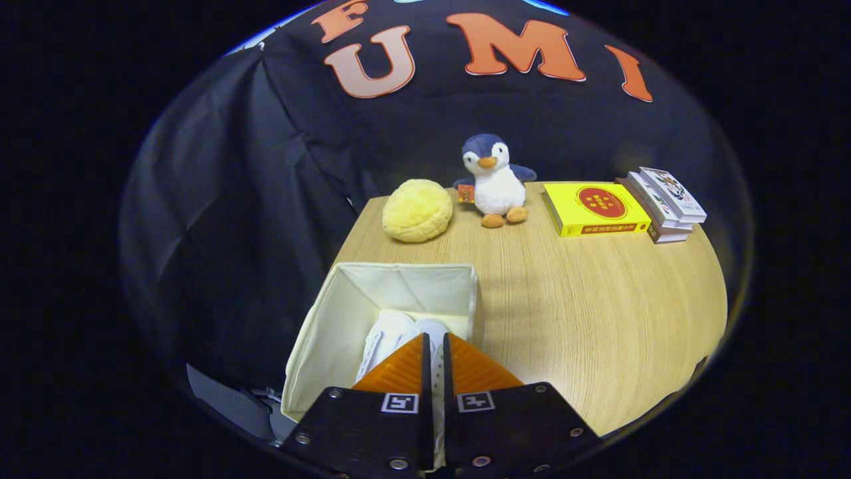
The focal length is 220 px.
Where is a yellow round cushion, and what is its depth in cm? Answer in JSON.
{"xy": [417, 209], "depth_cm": 43.6}
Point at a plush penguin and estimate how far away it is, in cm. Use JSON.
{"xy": [493, 181], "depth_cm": 43.2}
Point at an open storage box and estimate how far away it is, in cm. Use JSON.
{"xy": [346, 313], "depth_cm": 27.9}
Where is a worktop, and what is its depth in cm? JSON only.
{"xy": [585, 319], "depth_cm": 28.2}
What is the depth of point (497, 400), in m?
0.06
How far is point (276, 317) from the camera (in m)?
0.66
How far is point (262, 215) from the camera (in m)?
0.64
